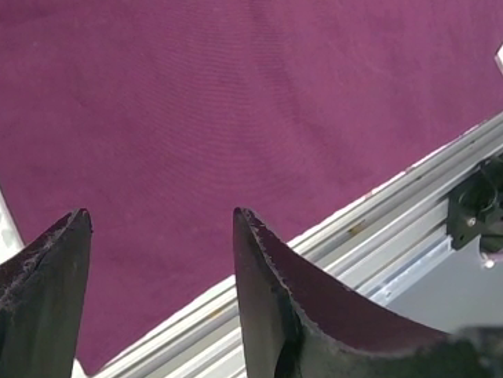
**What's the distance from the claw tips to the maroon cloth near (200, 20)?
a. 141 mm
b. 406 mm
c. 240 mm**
a.

